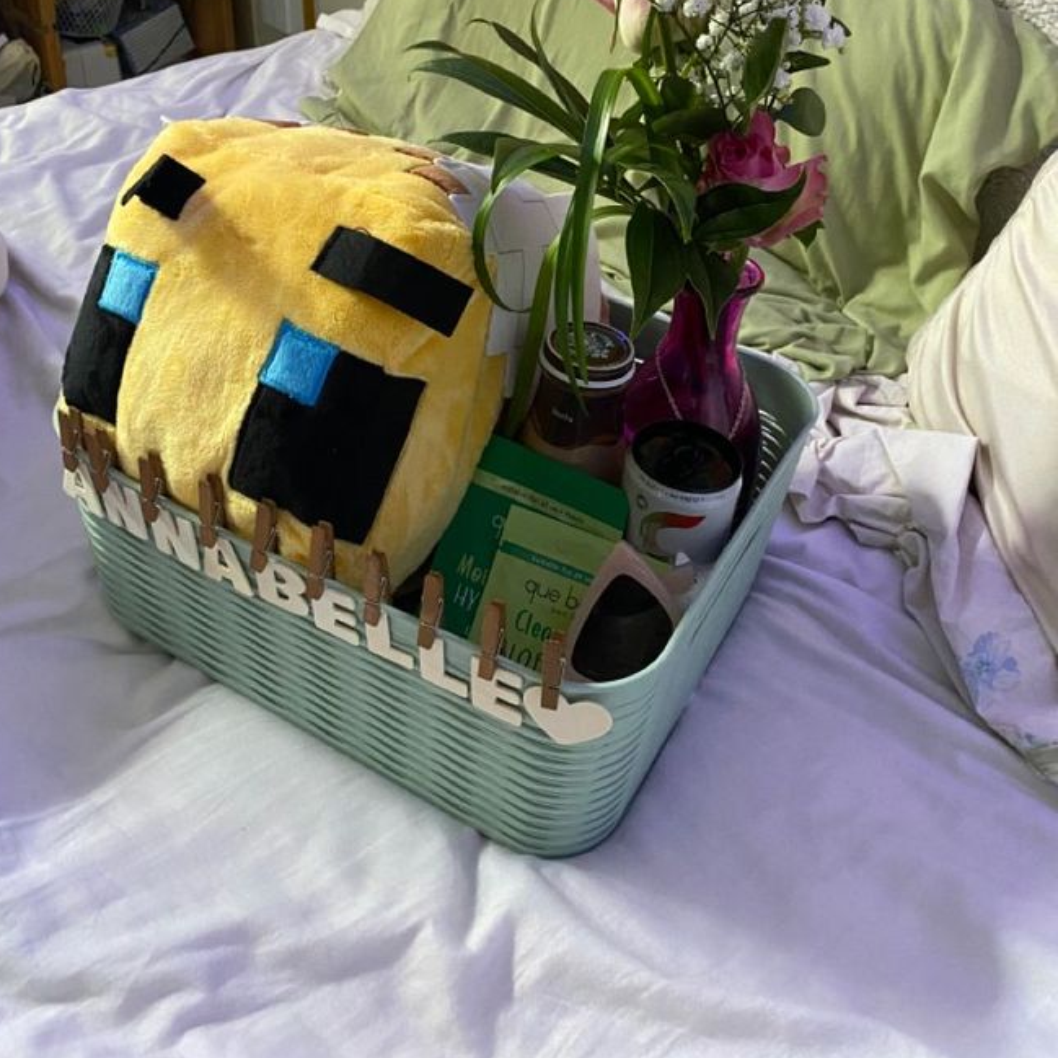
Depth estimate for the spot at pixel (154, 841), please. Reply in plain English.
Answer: Close to 0.850 metres.
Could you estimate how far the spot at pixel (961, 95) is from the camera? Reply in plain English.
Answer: 1.128 metres.
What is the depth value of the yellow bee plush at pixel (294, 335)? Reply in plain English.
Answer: The camera is 0.860 metres from the yellow bee plush at pixel (294, 335).
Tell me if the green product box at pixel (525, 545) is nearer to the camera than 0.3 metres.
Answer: no
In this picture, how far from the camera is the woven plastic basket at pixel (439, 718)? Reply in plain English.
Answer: It's 0.833 metres away.
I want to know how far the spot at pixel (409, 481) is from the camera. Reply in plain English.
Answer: Maybe 0.842 metres.
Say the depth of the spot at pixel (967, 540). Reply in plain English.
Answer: It's 0.983 metres away.
